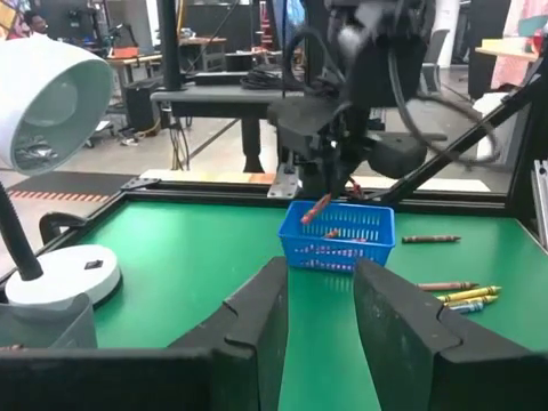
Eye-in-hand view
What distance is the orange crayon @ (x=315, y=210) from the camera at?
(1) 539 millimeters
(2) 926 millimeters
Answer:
1
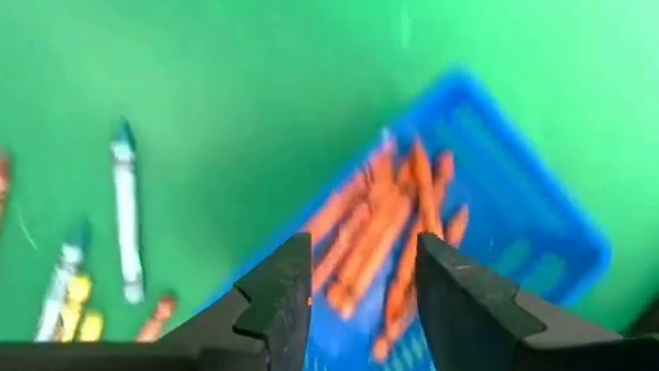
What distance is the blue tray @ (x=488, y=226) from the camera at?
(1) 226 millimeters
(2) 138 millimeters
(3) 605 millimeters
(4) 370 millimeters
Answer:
1
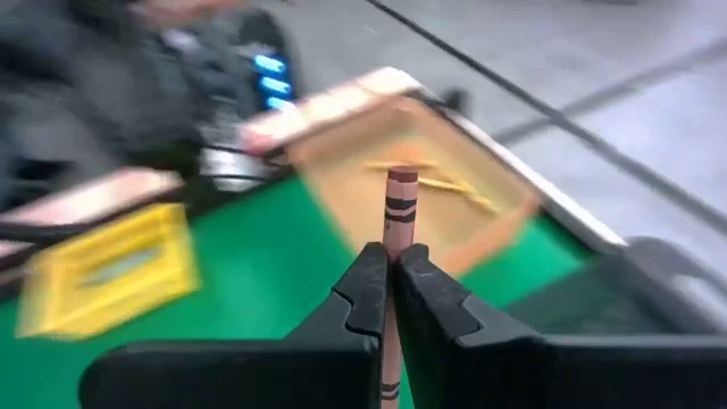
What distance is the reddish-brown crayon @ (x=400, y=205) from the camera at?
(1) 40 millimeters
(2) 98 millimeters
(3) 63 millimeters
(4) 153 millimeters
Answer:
2
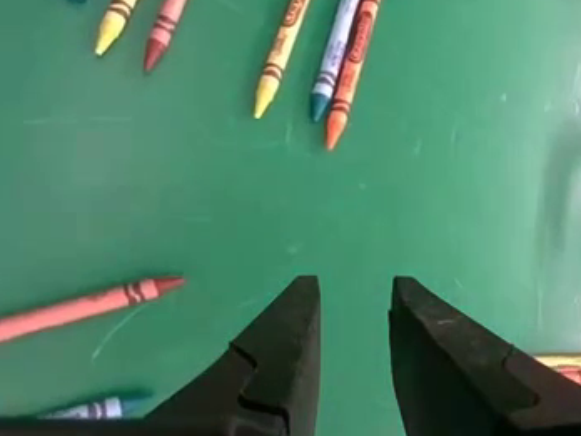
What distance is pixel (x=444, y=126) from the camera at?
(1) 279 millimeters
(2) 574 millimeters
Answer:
1
